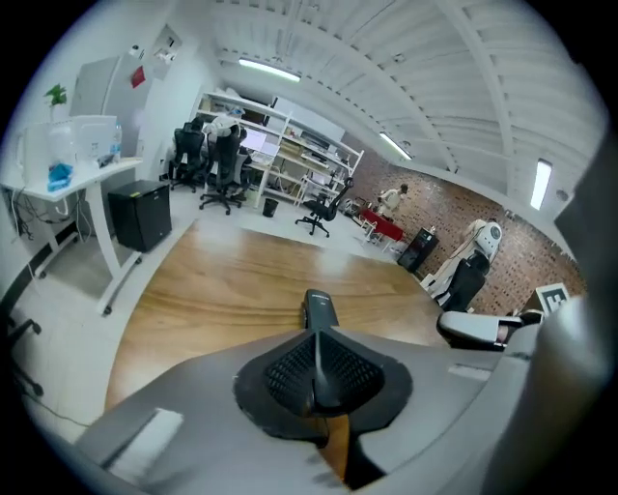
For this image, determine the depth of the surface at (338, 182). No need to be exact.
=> 322 centimeters
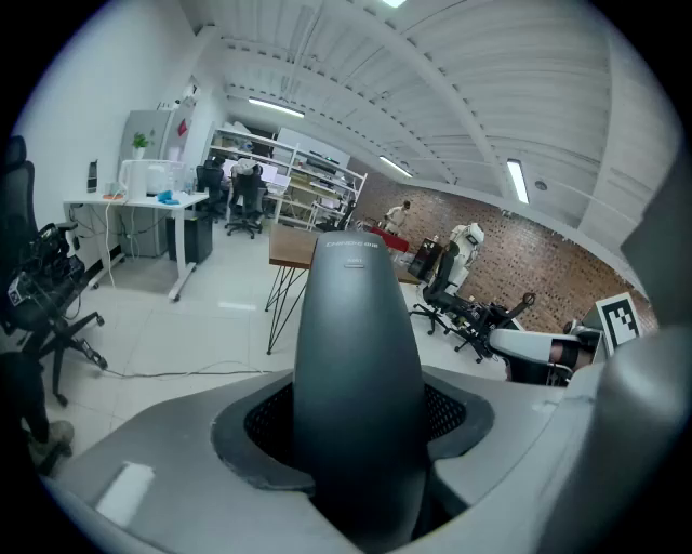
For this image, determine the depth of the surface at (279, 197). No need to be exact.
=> 262 centimeters
